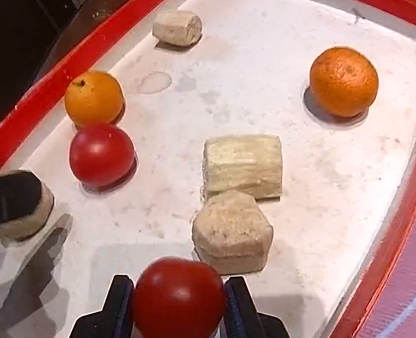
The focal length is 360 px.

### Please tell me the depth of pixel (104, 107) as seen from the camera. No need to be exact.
It's about 19 centimetres away.

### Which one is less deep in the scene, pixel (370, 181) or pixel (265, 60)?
Pixel (370, 181) is nearer the lens.

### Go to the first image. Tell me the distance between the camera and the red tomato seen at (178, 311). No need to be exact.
Estimated at 10 centimetres.

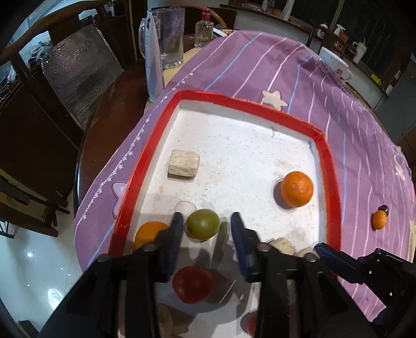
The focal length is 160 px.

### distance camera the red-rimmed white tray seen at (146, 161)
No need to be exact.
Approximately 14 centimetres.

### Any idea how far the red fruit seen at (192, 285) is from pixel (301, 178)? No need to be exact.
About 13 centimetres, straight-line.

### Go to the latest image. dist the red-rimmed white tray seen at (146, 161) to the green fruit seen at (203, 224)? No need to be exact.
About 8 centimetres apart.

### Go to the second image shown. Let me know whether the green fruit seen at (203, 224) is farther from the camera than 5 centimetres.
Yes.

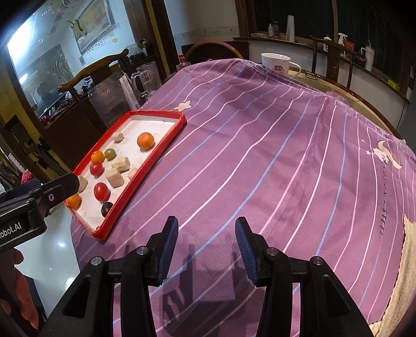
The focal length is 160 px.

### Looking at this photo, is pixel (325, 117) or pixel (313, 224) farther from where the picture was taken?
Pixel (325, 117), I'd say.

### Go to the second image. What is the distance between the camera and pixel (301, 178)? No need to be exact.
It's about 13 centimetres away.

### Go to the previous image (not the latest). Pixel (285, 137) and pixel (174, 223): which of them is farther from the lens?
Pixel (285, 137) is deeper.

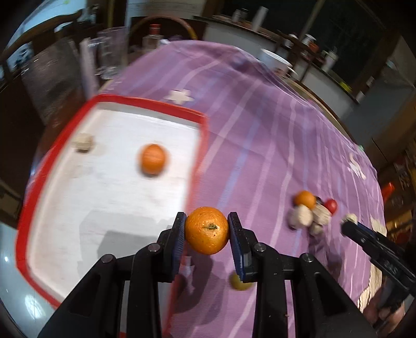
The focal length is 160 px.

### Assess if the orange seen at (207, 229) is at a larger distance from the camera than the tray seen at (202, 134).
No.

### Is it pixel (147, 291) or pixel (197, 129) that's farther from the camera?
Pixel (197, 129) is further.

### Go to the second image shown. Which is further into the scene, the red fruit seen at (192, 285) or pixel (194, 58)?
Farther: pixel (194, 58)

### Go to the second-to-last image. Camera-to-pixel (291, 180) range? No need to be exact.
Maybe 23 centimetres.

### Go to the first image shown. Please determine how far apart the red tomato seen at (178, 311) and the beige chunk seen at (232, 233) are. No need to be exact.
Best guess: 4 centimetres.

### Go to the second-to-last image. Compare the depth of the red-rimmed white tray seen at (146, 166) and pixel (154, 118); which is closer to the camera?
The red-rimmed white tray seen at (146, 166) is closer to the camera.

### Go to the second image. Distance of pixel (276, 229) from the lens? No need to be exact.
14 centimetres, roughly.

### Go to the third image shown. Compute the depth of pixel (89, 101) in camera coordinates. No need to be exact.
Maybe 53 centimetres.

